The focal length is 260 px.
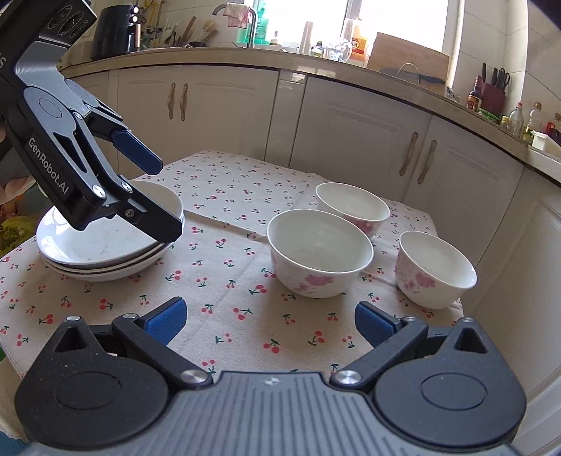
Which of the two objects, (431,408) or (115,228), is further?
(115,228)

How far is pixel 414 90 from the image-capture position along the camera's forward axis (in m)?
0.532

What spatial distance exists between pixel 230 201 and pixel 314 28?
42.08 inches

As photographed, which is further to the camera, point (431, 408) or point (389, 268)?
point (389, 268)

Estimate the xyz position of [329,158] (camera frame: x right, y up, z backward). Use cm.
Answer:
(17.7, 25.5, -76.8)

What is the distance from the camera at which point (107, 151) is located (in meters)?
1.063

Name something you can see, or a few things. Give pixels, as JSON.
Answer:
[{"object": "plates", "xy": [88, 259]}]

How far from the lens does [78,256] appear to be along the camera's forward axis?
0.769ft

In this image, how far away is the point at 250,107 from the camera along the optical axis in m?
0.766

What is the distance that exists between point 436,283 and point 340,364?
0.414ft

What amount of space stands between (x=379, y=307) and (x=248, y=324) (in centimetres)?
14.2

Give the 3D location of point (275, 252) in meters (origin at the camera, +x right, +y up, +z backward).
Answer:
(0.003, -0.010, -0.236)

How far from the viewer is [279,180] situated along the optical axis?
0.517 meters

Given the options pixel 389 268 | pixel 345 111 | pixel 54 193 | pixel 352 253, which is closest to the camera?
pixel 54 193

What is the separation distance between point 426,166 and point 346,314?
0.637m

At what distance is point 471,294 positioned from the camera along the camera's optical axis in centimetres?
73.0

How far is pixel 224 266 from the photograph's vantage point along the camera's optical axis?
280 mm

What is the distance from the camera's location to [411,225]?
0.448 m
